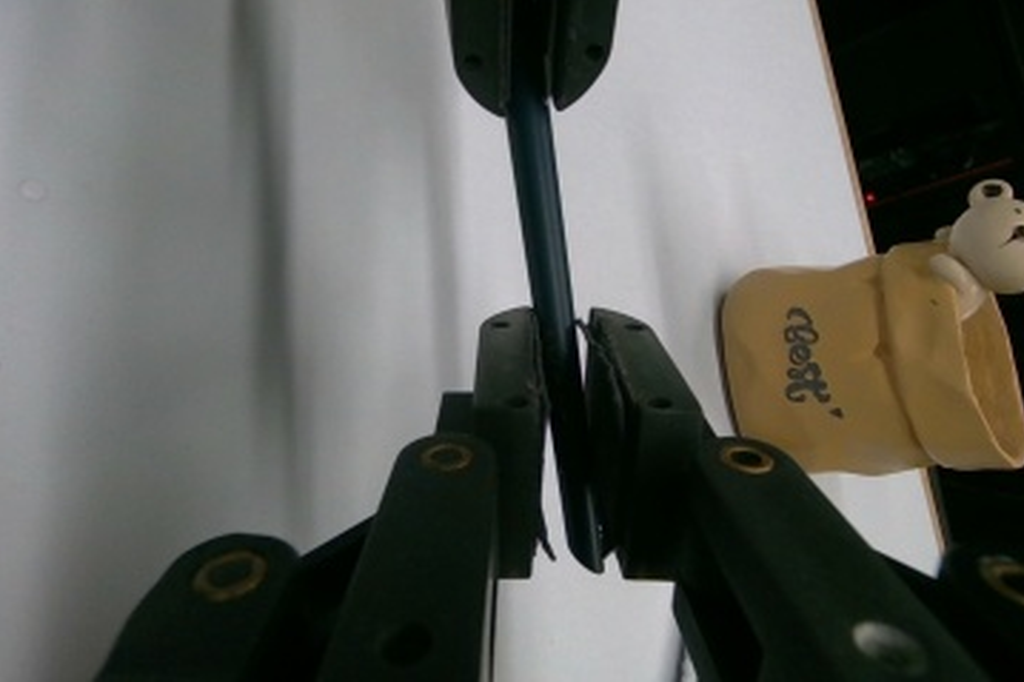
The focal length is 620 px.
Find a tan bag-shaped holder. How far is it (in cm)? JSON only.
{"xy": [874, 386], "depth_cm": 19.2}
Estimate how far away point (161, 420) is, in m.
0.105
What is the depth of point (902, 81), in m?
1.271
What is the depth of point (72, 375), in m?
0.098
